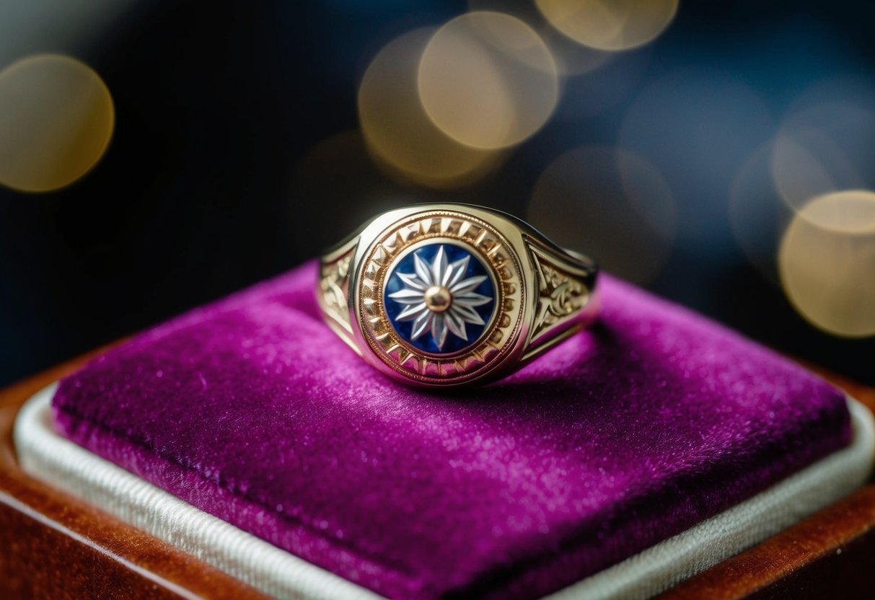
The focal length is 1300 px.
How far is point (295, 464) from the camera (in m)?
0.096
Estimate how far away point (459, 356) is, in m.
0.104
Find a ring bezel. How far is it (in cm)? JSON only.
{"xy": [468, 241], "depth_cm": 10.2}
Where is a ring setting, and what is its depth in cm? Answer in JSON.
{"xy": [453, 293], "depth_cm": 10.2}
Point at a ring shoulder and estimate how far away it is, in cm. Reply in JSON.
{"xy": [558, 296], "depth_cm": 10.8}
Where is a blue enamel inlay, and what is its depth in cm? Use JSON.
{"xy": [469, 273], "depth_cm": 10.2}
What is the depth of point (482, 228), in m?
0.103
